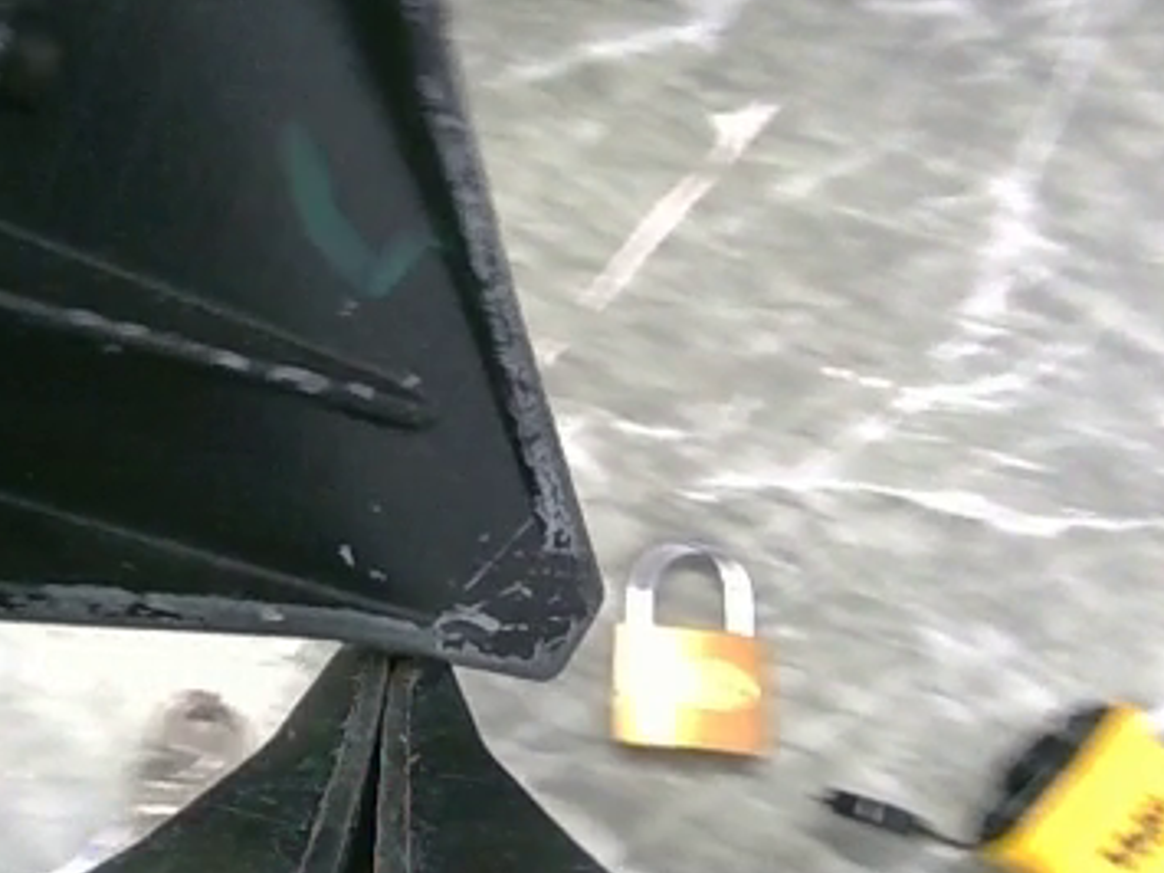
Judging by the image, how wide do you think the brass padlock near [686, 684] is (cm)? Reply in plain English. From the image, the width of the brass padlock near [686, 684] is estimated at 3.7 cm.
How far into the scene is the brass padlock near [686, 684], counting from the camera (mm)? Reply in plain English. In camera coordinates, the brass padlock near [686, 684] has a depth of 322 mm.
